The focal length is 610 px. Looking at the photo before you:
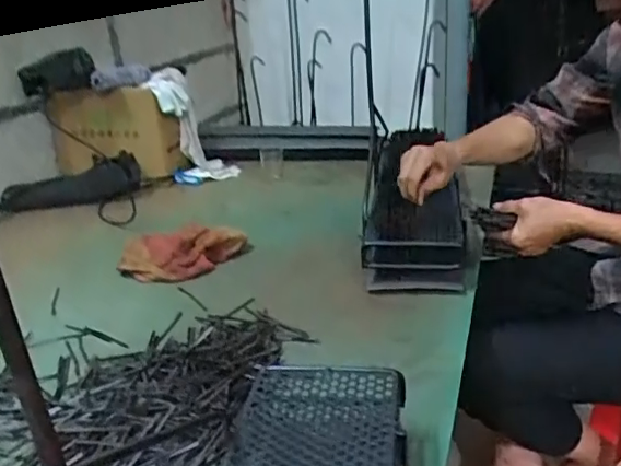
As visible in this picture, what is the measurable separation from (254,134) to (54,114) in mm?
522

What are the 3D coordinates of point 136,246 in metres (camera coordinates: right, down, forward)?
(-0.317, 0.025, 1.115)

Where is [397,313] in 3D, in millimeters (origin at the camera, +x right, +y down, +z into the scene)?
(137, 127, 968)

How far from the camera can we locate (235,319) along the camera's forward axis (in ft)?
2.877

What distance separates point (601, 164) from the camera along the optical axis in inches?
93.05

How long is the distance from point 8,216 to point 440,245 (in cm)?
114.2

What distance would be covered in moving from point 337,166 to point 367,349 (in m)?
0.968

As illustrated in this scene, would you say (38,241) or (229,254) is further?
(38,241)

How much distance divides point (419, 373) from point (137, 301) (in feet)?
1.605

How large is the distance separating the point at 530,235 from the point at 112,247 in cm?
81.2

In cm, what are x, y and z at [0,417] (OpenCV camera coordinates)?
(-36.7, 21.8, 72.6)

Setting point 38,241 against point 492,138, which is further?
point 38,241

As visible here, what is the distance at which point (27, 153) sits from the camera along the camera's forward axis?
1606 mm

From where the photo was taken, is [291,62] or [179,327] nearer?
[179,327]

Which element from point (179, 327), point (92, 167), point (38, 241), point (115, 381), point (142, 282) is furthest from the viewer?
point (92, 167)

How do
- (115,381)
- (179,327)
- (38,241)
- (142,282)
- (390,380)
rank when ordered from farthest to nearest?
(38,241) > (142,282) > (179,327) > (115,381) > (390,380)

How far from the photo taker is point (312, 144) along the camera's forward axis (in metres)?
1.717

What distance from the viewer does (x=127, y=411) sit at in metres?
0.676

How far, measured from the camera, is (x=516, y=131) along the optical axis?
1.053 meters

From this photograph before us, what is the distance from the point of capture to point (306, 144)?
5.677 feet

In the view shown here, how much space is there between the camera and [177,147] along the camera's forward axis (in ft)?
5.271

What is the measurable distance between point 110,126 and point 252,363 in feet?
3.198

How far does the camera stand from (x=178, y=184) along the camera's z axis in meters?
1.591
